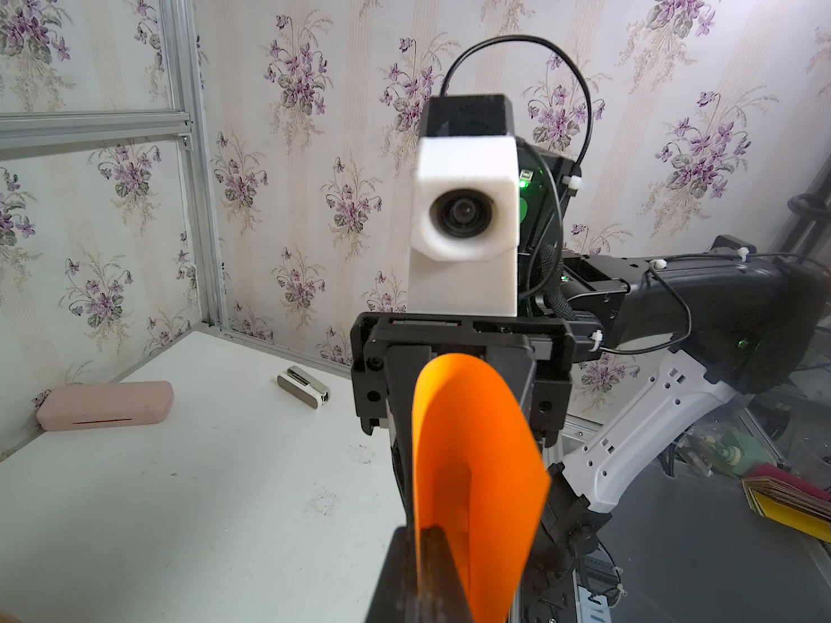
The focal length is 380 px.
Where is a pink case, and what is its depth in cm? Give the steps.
Pixel: (130, 403)
Endpoints: (103, 384), (106, 426)
Size in the image = √((106 - 103)² + (426 - 384)²) = 42 px
Actual size ≈ 6.9 cm
Depth = focal length · actual size / size in the image = 380 · 6.9 / 42 = 62.4 cm
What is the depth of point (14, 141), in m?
0.469
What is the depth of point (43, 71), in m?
0.494
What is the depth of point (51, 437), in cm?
55.7
